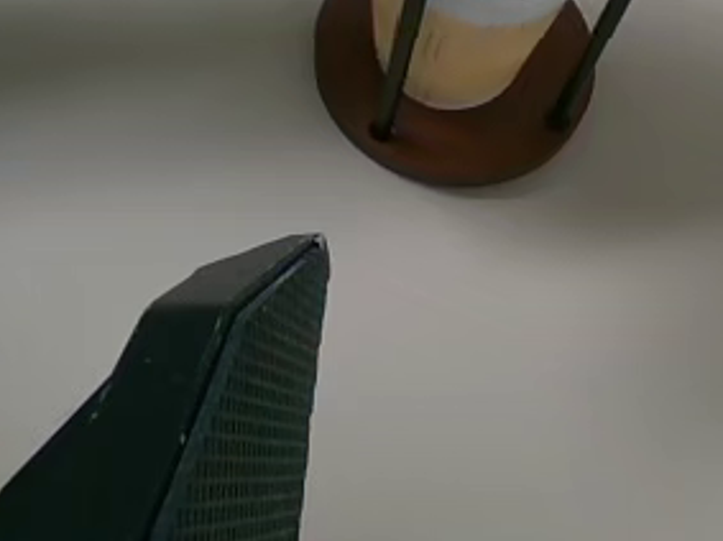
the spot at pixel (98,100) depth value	14 inches.
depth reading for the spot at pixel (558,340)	14 inches.
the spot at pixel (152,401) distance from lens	3 inches.
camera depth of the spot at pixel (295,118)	14 inches.
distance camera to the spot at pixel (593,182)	14 inches.
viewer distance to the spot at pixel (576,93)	14 inches.
